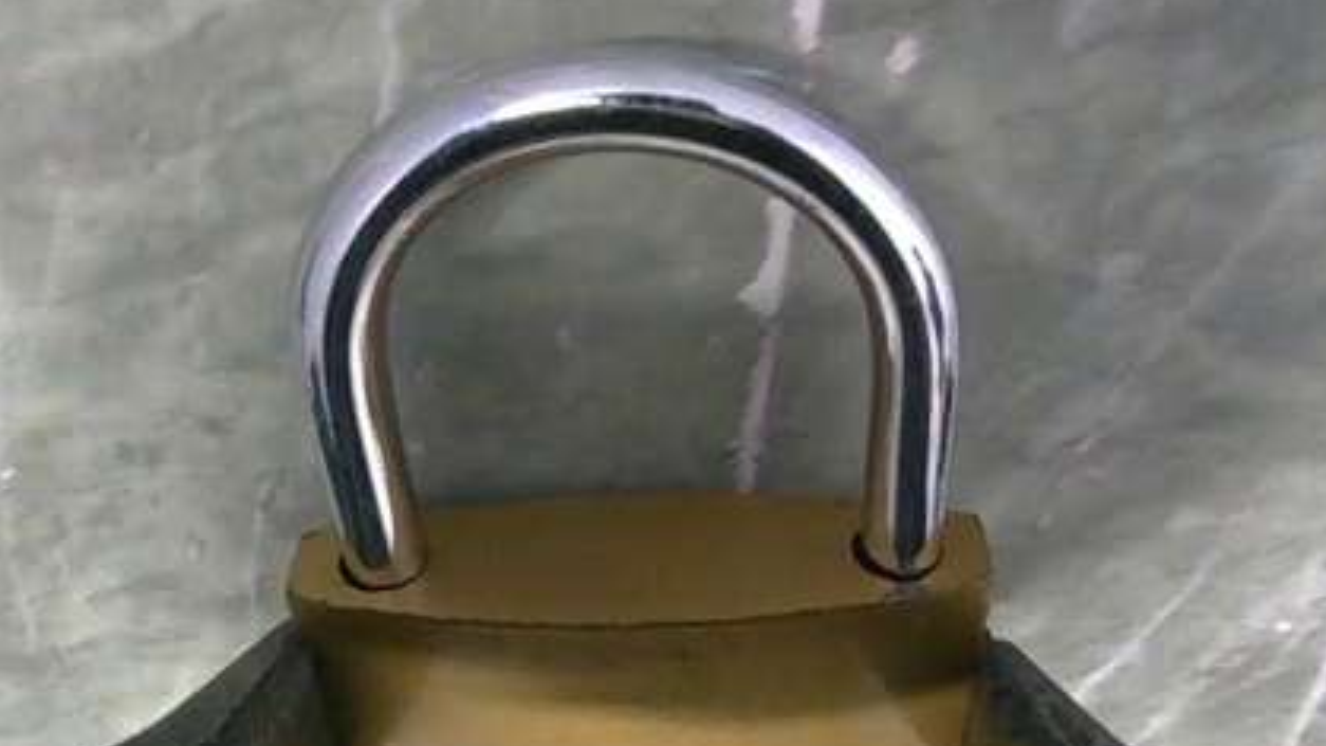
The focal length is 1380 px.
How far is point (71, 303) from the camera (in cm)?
11.8
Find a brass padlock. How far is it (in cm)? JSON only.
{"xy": [651, 677], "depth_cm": 12.6}
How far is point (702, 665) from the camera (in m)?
0.126
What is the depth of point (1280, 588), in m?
0.164
